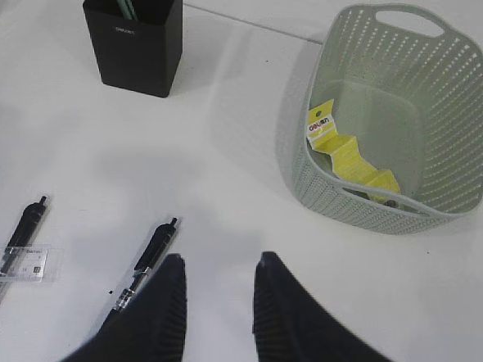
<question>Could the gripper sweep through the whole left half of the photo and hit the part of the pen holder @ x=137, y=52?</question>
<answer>Yes.</answer>
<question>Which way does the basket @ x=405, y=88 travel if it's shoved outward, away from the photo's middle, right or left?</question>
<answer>Right.</answer>
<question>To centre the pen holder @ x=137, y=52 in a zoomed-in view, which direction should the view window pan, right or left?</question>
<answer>Left.</answer>
